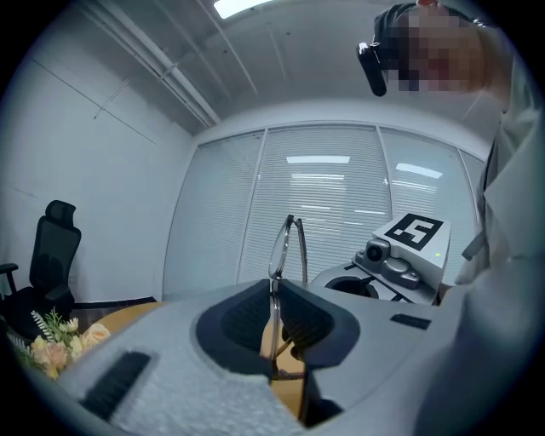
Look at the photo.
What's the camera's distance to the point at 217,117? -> 1.488 metres
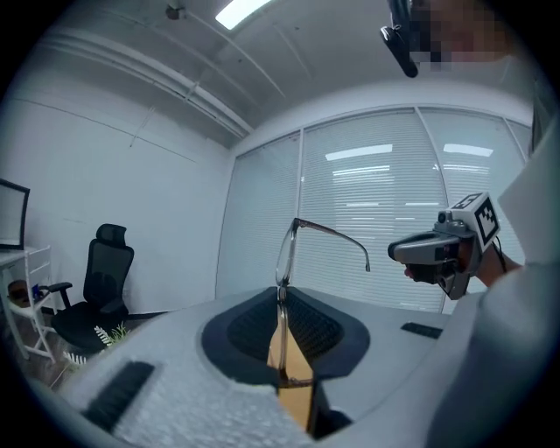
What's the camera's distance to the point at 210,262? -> 1.643 metres
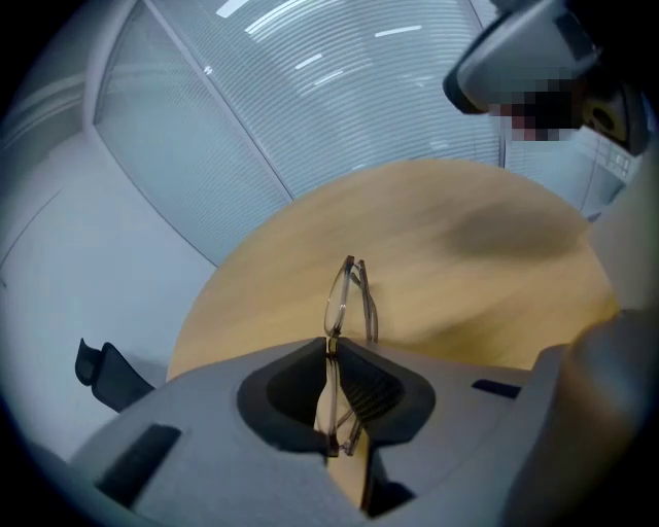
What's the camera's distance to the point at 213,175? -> 0.655 metres
